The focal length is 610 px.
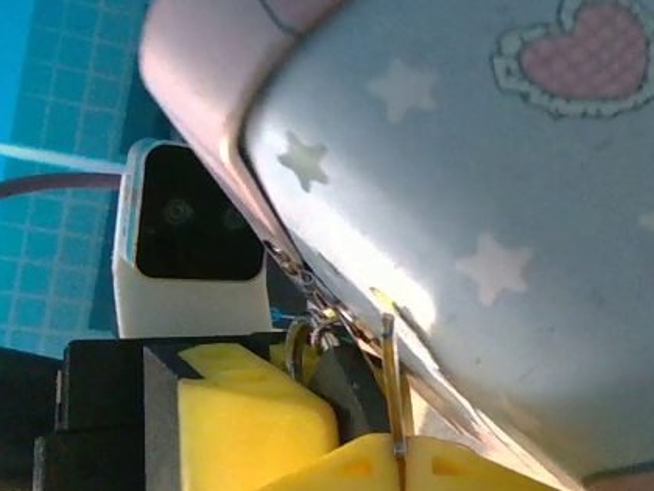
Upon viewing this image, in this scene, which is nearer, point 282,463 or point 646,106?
point 646,106

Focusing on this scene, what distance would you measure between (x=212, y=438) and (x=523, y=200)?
88 mm

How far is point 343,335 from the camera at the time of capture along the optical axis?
0.442ft

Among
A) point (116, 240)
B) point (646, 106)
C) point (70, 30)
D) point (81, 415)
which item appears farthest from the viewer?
point (70, 30)

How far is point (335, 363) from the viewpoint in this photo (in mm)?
129

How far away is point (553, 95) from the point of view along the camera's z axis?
0.210ft

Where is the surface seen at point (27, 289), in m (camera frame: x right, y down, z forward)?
(-0.330, 0.048, 0.714)

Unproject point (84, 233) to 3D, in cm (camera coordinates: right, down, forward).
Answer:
(-27.3, -1.4, 72.5)

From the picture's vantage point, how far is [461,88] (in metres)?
0.067

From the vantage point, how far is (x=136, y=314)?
19.3 cm

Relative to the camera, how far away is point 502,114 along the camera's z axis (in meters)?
0.065

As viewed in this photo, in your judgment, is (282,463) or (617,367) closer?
(617,367)

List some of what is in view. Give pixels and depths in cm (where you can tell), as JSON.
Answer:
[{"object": "dark padlock", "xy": [351, 385], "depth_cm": 12.2}, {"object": "tin", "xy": [566, 175], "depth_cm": 6.3}, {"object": "thin key", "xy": [394, 385]}]

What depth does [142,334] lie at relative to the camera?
0.193 meters

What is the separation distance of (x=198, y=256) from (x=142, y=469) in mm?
63

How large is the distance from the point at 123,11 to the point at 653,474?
0.771 m

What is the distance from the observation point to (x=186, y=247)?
0.192 meters

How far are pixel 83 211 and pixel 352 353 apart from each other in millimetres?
660
